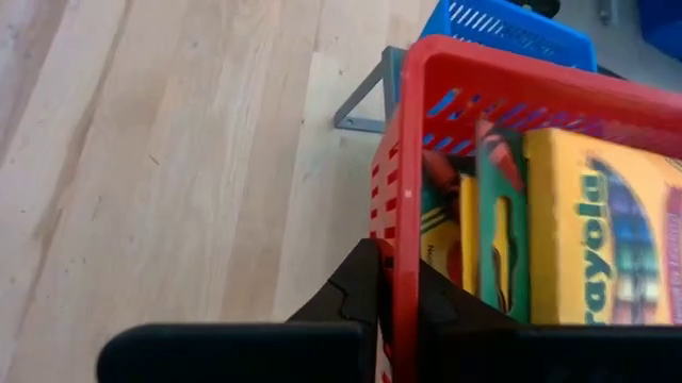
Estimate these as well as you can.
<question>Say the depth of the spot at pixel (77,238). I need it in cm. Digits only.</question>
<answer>28.4</answer>
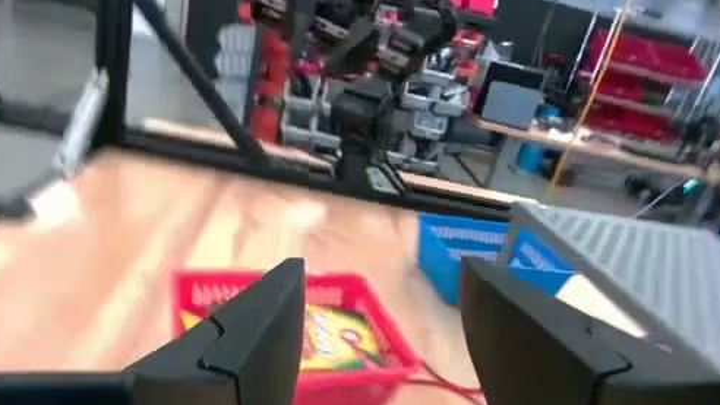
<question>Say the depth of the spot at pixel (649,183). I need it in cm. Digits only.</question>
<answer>407.9</answer>
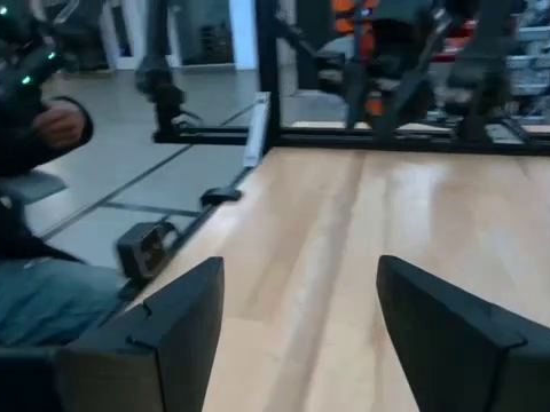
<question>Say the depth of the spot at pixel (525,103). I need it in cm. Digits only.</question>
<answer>198.0</answer>
